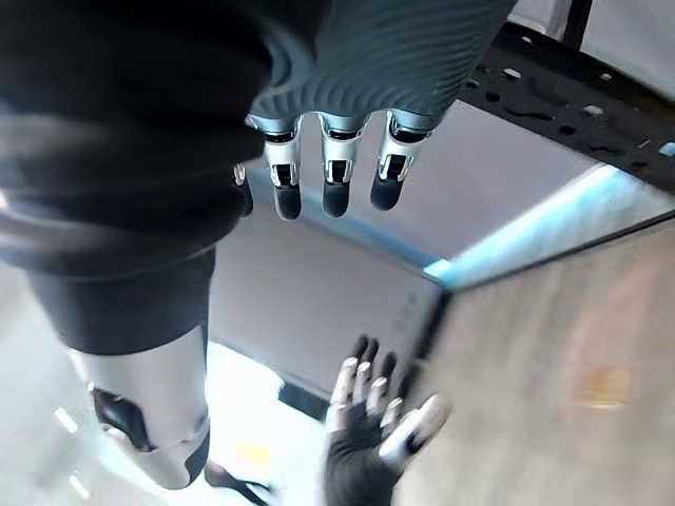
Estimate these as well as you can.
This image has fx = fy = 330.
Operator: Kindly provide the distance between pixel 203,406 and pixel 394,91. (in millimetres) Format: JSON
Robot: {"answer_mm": 122}
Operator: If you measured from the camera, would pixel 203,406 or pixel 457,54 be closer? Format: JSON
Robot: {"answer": "pixel 457,54"}
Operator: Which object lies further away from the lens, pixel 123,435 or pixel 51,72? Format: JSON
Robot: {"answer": "pixel 123,435"}
